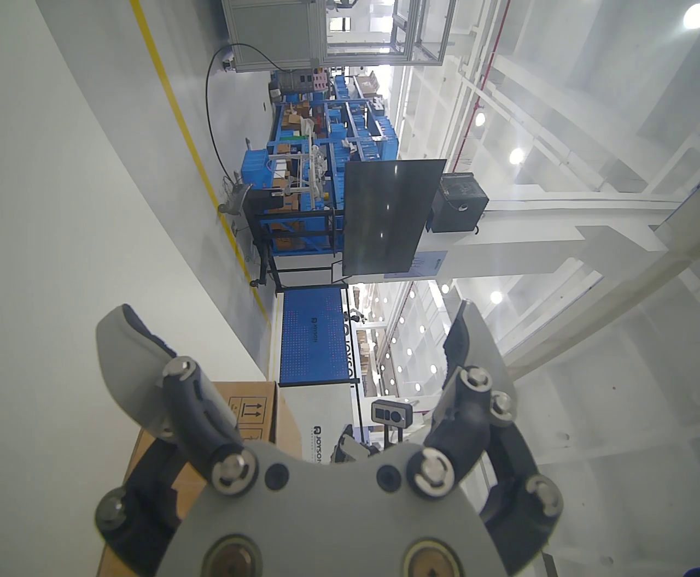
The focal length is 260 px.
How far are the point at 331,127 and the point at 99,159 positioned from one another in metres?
4.55

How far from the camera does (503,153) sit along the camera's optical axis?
169.17 inches

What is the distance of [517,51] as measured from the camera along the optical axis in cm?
386.8

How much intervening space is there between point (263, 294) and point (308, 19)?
271.6 centimetres

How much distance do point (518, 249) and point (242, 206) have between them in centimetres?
354.4

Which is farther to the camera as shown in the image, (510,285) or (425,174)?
(510,285)

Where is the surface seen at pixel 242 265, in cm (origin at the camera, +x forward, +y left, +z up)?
(259.5, 91.5, 27.8)

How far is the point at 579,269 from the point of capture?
148.68 inches

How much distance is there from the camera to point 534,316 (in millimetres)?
4315

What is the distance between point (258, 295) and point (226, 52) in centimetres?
239.6

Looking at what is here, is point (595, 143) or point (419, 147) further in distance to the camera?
point (419, 147)

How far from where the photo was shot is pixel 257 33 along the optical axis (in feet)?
6.93

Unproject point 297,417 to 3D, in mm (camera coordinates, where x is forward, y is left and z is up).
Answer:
(3021, 435, -1440)

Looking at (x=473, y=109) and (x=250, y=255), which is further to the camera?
(x=473, y=109)

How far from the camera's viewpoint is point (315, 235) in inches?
114.91

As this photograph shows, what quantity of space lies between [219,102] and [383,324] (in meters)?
4.94

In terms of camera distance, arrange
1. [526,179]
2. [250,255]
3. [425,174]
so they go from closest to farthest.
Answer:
[425,174], [250,255], [526,179]

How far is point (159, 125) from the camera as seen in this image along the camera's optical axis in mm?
1349

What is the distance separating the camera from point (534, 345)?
435.1 cm

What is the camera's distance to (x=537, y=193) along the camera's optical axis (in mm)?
3649

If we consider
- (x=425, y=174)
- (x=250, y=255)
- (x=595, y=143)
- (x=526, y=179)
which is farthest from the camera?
(x=526, y=179)

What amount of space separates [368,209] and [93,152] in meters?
2.26

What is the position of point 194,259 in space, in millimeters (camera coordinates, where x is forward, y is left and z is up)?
(1673, 905, 219)
